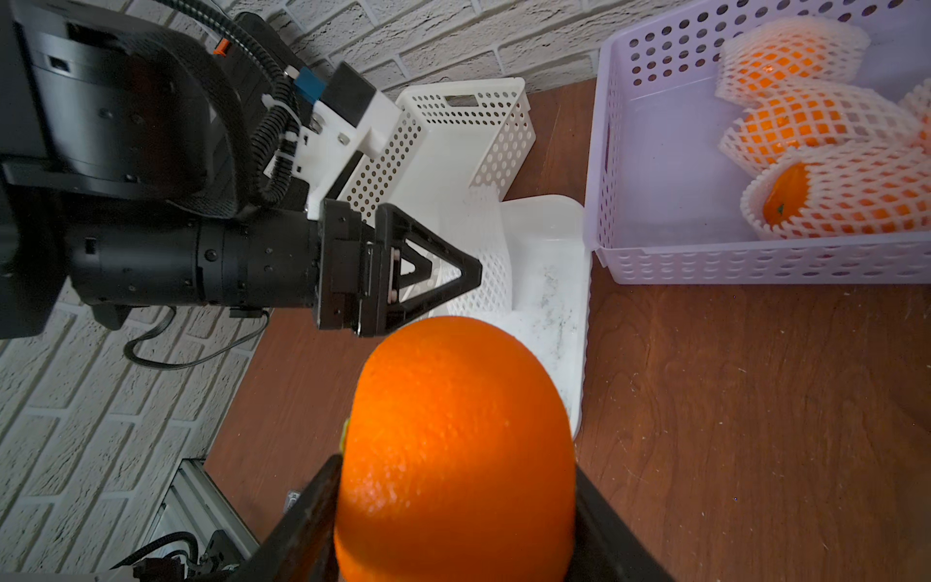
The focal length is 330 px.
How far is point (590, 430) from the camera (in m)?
0.294
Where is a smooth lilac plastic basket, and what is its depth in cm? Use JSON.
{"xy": [667, 231], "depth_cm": 31.9}
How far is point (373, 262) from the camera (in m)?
0.177
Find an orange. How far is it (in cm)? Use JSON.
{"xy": [457, 504], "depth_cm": 6.4}
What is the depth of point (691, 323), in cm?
28.4
